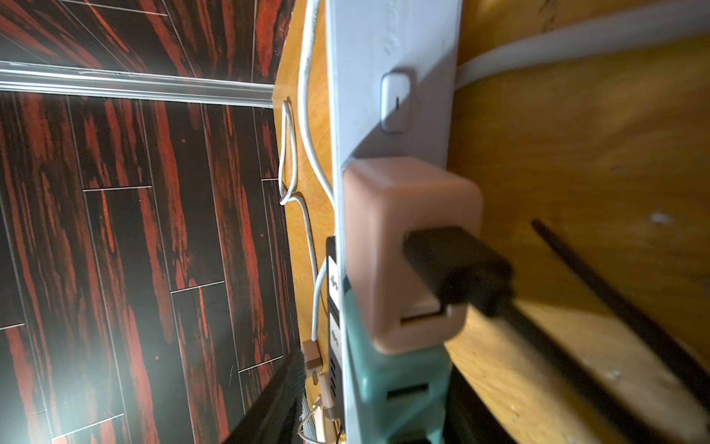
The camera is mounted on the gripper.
further back: pixel <577, 201> or pixel <482, 94>: pixel <482, 94>
further back: pixel <424, 39> or pixel <74, 245>: pixel <74, 245>
further back: pixel <261, 36> or the white power strip seen at <384, 46>: pixel <261, 36>
